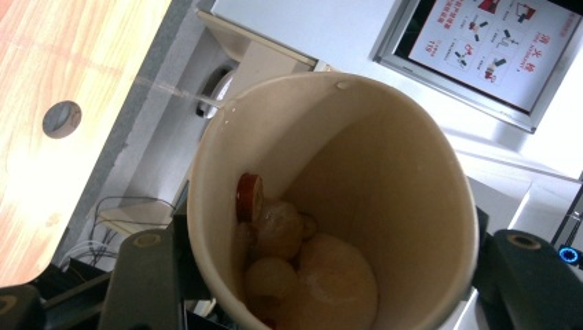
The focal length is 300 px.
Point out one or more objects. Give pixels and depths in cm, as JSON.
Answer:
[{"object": "held cup", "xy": [384, 171], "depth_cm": 11.4}]

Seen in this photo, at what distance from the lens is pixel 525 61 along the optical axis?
124.7cm

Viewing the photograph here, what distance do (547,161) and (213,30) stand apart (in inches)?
68.00

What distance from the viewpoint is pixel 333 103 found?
11.0 cm

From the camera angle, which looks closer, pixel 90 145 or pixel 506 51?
pixel 90 145

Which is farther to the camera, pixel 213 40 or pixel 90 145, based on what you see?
pixel 213 40

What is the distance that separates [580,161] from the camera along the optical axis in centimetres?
127.6

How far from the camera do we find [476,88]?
1289 millimetres

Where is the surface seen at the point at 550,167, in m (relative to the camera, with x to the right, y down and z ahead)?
(1.137, 0.010, 1.297)

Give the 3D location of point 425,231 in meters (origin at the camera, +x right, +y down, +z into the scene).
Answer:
(0.040, 0.020, 0.089)

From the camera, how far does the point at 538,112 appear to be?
1.254 metres

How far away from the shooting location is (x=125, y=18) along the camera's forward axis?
0.370m

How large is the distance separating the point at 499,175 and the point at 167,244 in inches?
79.02

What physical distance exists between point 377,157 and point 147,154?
173.5 cm

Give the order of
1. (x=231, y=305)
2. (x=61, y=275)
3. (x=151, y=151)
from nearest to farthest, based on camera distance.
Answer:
(x=231, y=305), (x=61, y=275), (x=151, y=151)

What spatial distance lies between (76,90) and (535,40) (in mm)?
1610

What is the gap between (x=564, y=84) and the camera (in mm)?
1271

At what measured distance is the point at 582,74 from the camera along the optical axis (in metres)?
1.259
